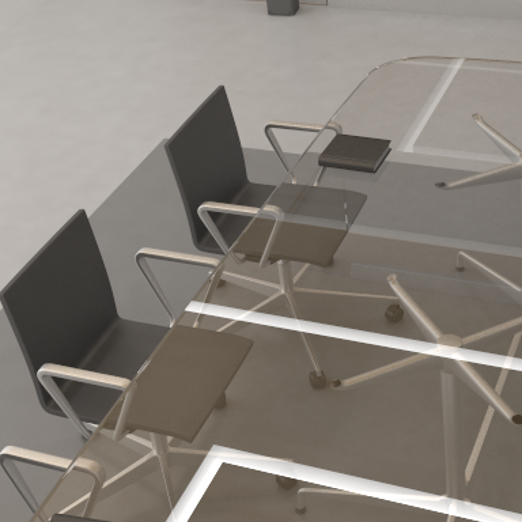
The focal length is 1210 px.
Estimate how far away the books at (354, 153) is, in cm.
371.0
